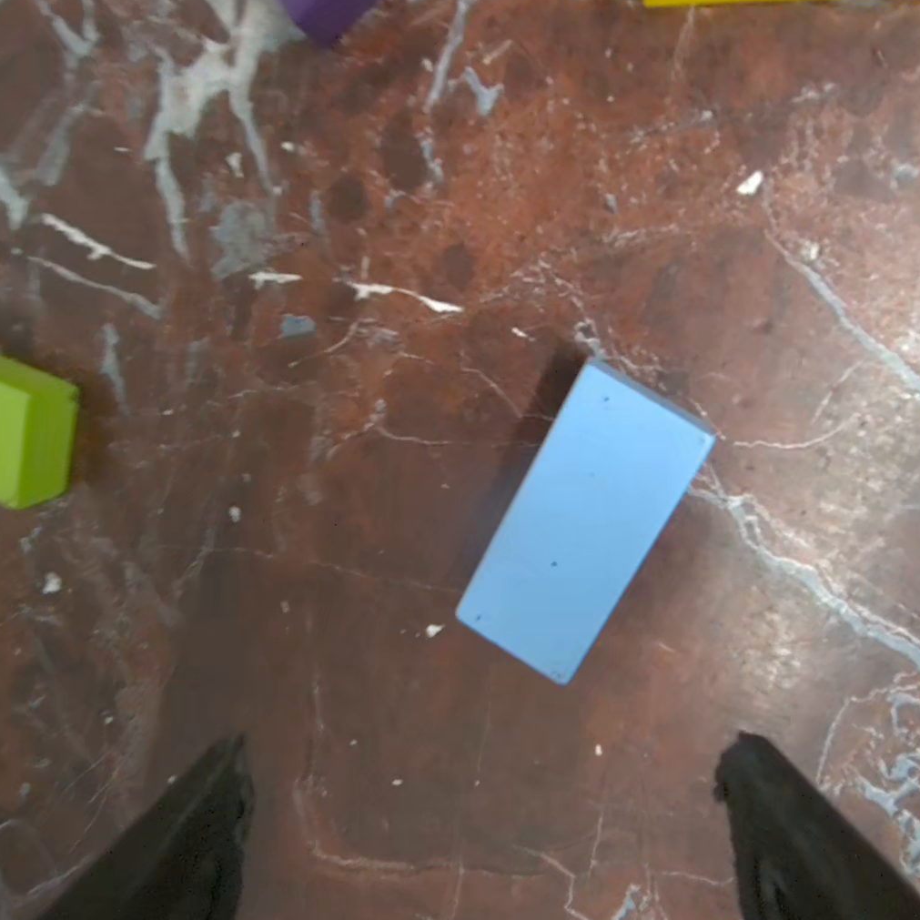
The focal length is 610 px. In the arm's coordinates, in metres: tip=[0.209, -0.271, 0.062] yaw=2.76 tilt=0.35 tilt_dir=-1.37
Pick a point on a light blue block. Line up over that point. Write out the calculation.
Light blue block: at (588, 521)
Going straight down, the gripper lands at: (524, 635)
Gap right in the picture: about 0.013 m
Gap up in the picture: about 0.026 m
Picture right, in the arm's axes = (cos(yaw), sin(yaw)) = (cos(2.76), sin(2.76)) = (-0.928, 0.372)
Picture up, in the arm's axes = (-sin(yaw), cos(yaw)) = (-0.372, -0.928)
Move = gap right * picture right + gap up * picture up = 0.013 * (-0.928, 0.372) + 0.026 * (-0.372, -0.928) = (-0.022, -0.019) m
New position = tip + move = (0.209, -0.271) + (-0.022, -0.019) = (0.187, -0.290) m
Distance to move = sqrt((-0.022)^2 + (-0.019)^2) = 0.029 m
Lined up before the move (within 0.02 m)? 0.029 >= 0.02, so no
